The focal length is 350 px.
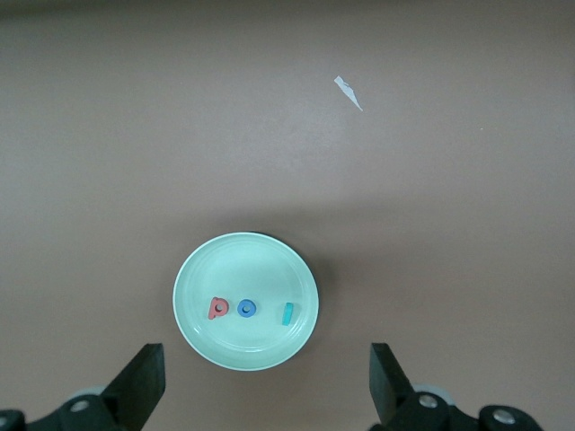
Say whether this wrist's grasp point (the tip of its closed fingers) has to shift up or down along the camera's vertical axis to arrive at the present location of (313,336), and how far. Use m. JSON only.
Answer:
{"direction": "down", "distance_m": 0.108}

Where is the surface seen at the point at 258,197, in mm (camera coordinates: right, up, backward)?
(-44, 31, -478)

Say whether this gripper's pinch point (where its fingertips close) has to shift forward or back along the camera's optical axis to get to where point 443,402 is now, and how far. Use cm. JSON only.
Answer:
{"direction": "back", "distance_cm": 6.1}

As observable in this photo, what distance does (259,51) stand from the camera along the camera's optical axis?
1.478 ft

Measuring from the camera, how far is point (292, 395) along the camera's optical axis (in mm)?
519

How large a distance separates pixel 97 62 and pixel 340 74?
321 millimetres

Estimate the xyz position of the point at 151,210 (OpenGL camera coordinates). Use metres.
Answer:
(-0.194, 0.012, -0.484)

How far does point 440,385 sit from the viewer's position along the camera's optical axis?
51.1cm

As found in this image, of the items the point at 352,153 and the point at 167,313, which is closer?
the point at 352,153

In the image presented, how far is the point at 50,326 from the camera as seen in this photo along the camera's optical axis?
51.3 centimetres

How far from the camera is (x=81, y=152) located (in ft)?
1.558

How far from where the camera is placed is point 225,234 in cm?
45.4

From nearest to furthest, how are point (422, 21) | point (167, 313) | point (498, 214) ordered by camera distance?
point (422, 21)
point (498, 214)
point (167, 313)

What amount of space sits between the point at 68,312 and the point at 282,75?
0.458 m

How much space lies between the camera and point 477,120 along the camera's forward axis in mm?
455

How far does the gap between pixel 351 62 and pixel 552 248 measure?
0.374 m

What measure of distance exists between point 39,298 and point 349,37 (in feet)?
1.870

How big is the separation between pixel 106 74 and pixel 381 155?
38.2cm

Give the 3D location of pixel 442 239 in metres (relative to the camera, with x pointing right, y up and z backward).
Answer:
(0.210, -0.027, -0.480)

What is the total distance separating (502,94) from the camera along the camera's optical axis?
0.450 meters

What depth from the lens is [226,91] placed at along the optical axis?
0.458 metres

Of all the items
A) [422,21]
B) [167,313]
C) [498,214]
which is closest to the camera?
[422,21]

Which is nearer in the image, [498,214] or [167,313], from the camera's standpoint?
[498,214]

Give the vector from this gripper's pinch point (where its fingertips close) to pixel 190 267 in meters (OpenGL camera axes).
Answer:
(-0.125, -0.003, -0.309)

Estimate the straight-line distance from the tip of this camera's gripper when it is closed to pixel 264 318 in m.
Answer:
0.341

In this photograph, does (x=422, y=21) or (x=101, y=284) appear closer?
(x=422, y=21)

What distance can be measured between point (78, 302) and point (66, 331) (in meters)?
0.052
